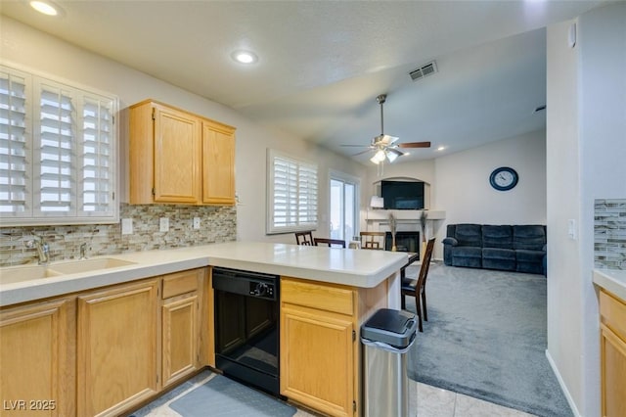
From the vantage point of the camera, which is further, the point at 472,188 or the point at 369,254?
the point at 472,188

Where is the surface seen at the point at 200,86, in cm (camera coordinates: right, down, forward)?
(-105, -113, 258)

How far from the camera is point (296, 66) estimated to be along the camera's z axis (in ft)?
7.29

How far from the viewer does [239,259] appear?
75.5 inches

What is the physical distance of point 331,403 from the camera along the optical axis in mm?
1579

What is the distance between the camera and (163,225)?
8.07 ft

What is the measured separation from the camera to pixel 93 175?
199cm

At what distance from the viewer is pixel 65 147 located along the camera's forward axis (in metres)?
1.85

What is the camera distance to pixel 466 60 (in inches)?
111

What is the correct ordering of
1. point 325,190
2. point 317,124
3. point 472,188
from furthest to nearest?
point 472,188 → point 325,190 → point 317,124

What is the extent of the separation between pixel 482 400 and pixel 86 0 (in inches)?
133

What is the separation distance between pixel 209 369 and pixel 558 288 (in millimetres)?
2740

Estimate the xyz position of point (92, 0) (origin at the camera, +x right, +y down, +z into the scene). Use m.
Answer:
(-1.20, -1.13, 1.51)

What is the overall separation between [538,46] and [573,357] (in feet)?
9.38

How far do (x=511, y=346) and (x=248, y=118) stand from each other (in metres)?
3.65

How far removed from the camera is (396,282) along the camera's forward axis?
216 cm

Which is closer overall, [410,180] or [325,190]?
[325,190]

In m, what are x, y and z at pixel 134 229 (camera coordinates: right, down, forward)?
(-1.45, 0.17, 2.26)

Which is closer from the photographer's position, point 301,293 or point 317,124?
point 301,293

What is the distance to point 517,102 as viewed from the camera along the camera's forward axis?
4.29 meters

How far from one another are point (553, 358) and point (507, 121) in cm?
443

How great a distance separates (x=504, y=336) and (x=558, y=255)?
1.20 metres

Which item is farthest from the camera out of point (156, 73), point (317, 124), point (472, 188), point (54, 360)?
point (472, 188)
